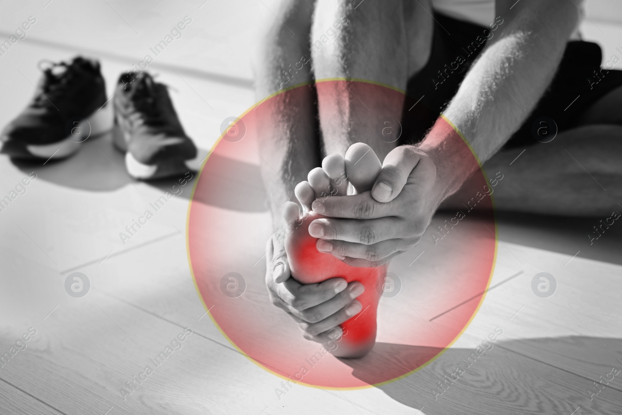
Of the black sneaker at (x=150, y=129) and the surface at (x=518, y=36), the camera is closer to the surface at (x=518, y=36).
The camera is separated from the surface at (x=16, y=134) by 126.7 cm.
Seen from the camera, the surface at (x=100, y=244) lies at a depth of 103.7 cm.
